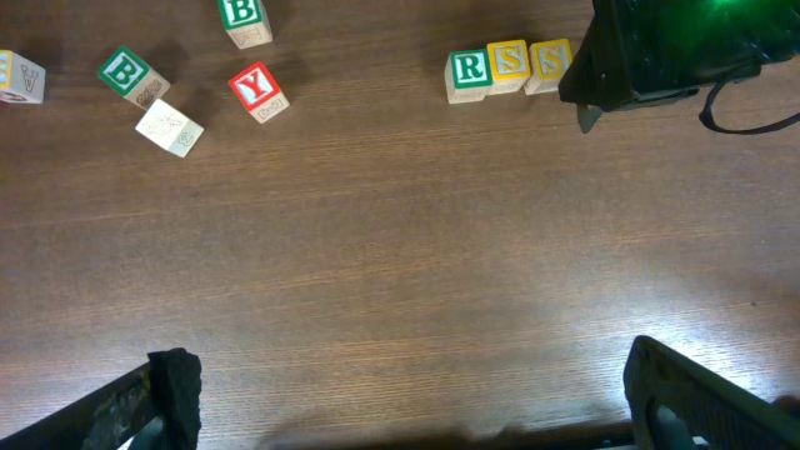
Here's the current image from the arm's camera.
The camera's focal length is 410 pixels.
Prompt: How far should the jaws open to grab the yellow-faced wooden cube near (509, 63) (metres)?
Response: roughly 0.029 meters

Prompt: open gripper how much for the red-edged cube near (254, 85) (metres)?
Response: About 0.029 meters across.

Prompt: If I'm looking through this camera, how far away is the red-edged cube near (254, 85) (metres)?
Response: 0.308 meters from the camera.

